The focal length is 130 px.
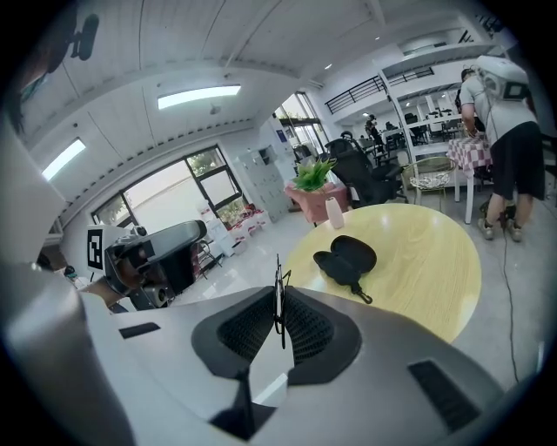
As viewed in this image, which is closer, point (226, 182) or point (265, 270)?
point (265, 270)

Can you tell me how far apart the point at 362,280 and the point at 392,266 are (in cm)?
8.5

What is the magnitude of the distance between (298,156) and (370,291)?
189.44 inches

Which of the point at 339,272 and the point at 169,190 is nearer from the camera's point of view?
the point at 339,272

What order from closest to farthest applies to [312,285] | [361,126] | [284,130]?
[312,285] < [284,130] < [361,126]

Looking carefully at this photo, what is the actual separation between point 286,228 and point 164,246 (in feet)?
8.611

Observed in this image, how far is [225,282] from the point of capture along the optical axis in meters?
1.966

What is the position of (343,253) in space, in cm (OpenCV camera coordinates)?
(19.2, 9.2, 36.7)

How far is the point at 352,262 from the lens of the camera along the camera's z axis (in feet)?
1.052

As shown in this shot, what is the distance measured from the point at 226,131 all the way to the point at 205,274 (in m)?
3.439

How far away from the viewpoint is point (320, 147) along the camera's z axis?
5656 millimetres

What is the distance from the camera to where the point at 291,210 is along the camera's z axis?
3.488m

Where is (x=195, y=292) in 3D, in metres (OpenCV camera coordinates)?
(-1.530, 1.264, 2.018)

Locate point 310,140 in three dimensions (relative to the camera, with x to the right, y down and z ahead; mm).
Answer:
(1384, -3667, 5246)

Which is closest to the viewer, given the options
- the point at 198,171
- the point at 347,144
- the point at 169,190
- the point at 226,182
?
the point at 347,144

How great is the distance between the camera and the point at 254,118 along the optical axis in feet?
10.507

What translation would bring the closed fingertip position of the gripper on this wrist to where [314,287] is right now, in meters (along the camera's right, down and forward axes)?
(0.104, 0.124, 0.227)

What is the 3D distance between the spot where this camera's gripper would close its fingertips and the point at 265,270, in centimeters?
187.0

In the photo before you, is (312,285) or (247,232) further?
(247,232)

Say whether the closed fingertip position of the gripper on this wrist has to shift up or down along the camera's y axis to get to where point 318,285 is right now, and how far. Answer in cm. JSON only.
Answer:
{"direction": "down", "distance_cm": 11.7}

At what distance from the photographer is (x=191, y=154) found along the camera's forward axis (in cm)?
270.3

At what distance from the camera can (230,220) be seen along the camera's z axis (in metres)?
3.331

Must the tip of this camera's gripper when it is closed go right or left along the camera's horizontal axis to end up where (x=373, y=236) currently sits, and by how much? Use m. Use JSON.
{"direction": "right", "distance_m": 0.320}

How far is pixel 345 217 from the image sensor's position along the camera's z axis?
580 millimetres

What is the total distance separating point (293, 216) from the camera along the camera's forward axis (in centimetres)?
314.5

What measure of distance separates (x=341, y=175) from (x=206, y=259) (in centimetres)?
291.1

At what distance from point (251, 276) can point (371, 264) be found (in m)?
1.826
